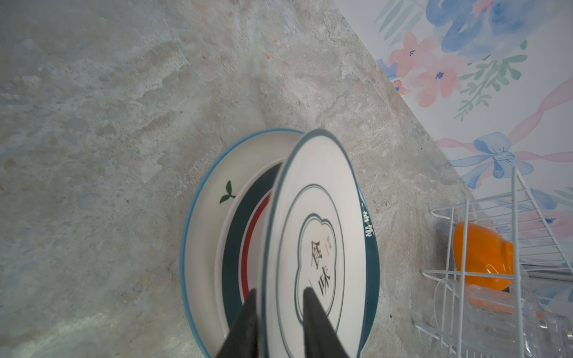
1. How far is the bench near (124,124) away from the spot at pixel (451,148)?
612 mm
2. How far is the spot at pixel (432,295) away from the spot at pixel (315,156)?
357 mm
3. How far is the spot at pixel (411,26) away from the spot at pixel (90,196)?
479 mm
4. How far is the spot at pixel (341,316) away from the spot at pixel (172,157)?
193 mm
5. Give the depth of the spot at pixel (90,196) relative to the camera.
140 mm
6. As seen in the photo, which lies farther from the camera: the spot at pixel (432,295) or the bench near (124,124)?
The spot at pixel (432,295)
